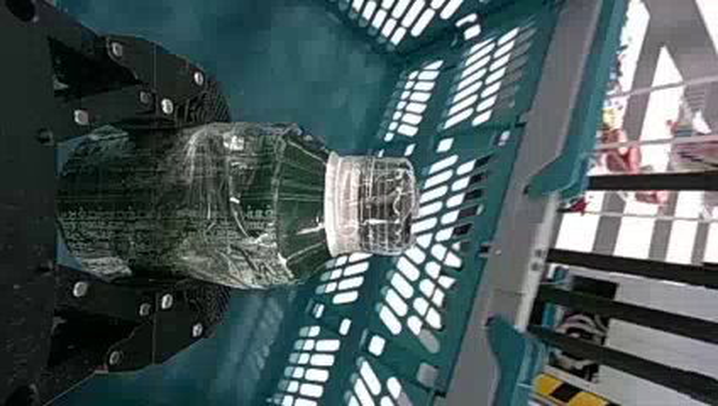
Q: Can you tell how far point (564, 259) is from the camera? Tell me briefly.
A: Roughly 1.44 metres from the viewpoint.
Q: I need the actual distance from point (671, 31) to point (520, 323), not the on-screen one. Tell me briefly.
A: Looks like 3.69 metres.
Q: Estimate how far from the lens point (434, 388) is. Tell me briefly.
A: Depth: 0.22 metres.
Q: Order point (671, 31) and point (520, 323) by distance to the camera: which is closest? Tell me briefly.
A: Point (520, 323).
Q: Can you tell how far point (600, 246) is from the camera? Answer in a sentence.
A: I'd estimate 2.25 metres.
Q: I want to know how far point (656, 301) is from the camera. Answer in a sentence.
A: I'd estimate 1.49 metres.
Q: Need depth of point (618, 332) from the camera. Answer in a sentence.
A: I'd estimate 1.59 metres.
